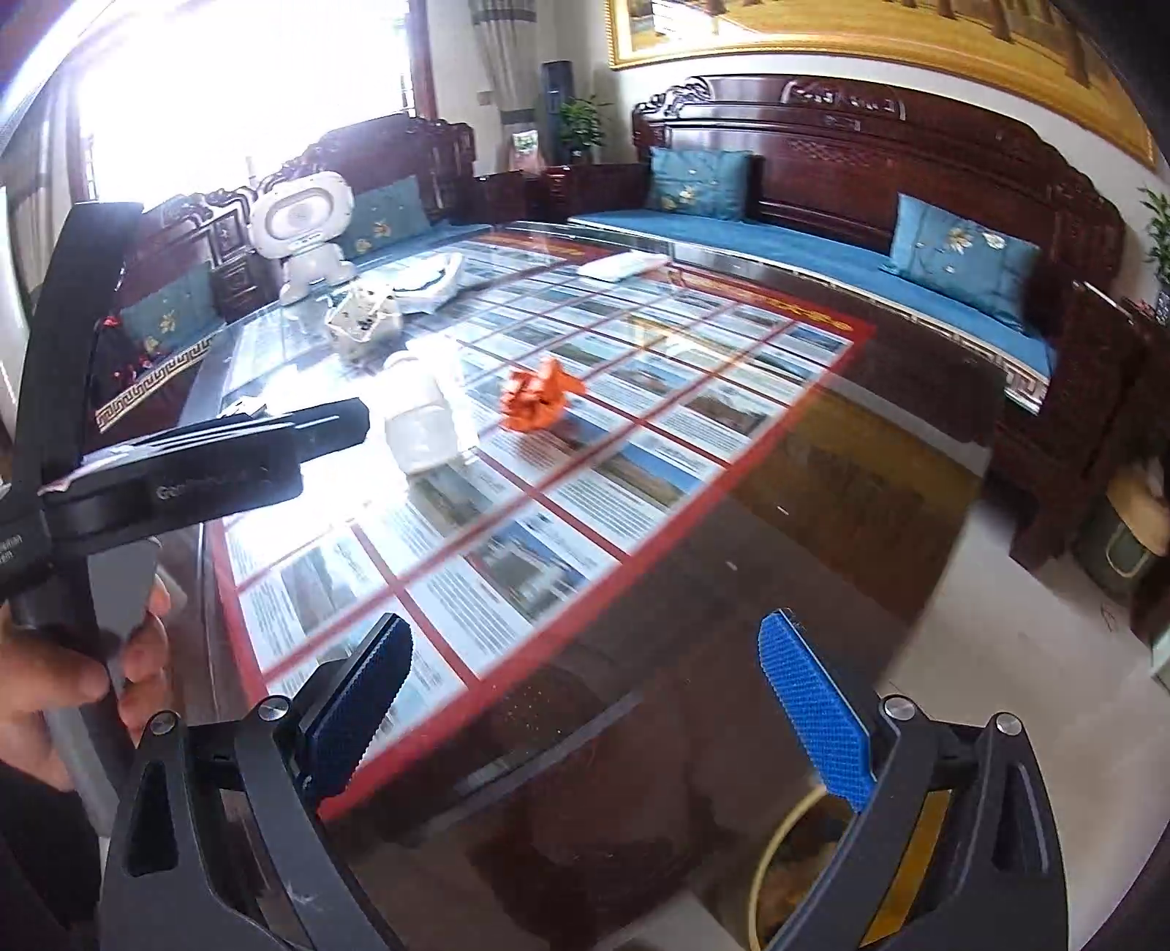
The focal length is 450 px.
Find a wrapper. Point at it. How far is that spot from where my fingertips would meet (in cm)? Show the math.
Where the fingertips would meet: at (586, 615), depth ≈ 12.9 cm
Wrapper: at (540, 399), depth ≈ 30.9 cm
Forward = object depth - fingertip depth = 30.9 - 12.9 = 18.0 cm
Right of the fingertips ≈ -3.1 cm
Down from the fingertips ≈ -10.0 cm
Total distance = √(forward² + right² + down²) = √(18.0² + (-3.1)² + (-10.0)²) = 20.8 cm
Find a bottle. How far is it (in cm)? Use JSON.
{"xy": [421, 421], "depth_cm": 28.0}
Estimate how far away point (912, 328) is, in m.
0.48
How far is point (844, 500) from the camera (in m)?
0.26
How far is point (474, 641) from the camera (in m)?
0.21
